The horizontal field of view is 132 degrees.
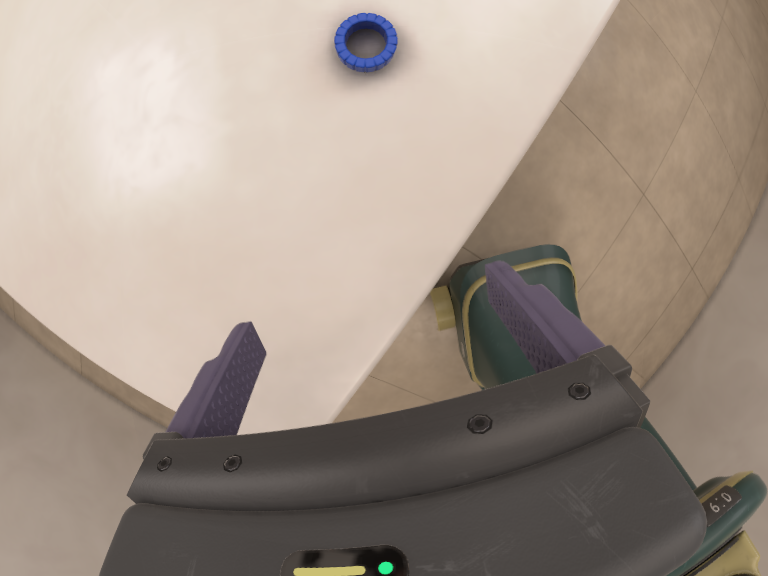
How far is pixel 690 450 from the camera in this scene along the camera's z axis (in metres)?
1.007

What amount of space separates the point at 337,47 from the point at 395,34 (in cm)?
4.0

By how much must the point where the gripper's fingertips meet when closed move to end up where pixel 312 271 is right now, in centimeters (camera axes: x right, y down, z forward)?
(-5.1, -2.4, 11.4)

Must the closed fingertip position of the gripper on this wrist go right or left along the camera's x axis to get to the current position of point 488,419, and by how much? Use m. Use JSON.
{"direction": "right", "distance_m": 0.026}

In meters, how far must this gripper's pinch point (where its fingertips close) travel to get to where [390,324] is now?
0.141

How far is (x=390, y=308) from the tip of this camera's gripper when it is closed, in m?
0.133

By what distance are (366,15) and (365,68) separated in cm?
3.9

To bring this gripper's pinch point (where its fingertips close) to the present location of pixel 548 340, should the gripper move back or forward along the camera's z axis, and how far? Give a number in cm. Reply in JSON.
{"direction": "back", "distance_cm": 6.3}

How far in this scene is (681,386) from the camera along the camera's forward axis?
1.227m

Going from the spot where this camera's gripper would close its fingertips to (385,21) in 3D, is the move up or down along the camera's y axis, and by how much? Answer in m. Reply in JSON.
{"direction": "up", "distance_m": 0.188}

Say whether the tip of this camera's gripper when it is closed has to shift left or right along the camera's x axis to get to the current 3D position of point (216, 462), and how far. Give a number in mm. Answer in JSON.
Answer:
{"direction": "left", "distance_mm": 29}

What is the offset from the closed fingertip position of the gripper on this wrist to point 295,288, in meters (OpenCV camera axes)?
(-0.067, -0.011, 0.119)

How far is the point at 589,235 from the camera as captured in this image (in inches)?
41.79

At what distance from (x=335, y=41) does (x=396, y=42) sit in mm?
40

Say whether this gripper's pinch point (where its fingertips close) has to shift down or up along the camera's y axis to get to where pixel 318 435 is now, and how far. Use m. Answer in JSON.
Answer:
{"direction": "down", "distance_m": 0.019}

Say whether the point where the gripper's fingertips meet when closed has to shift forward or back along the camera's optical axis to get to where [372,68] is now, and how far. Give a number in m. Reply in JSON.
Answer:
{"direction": "forward", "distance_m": 0.039}

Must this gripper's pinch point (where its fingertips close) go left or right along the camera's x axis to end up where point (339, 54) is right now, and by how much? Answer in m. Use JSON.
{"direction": "left", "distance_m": 0.023}

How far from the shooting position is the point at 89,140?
197 millimetres

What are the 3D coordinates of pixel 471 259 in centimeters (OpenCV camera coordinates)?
(29.0, -9.4, 107.9)

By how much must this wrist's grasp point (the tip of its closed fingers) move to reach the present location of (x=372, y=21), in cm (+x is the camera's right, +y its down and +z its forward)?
(-0.1, -18.8, 2.1)
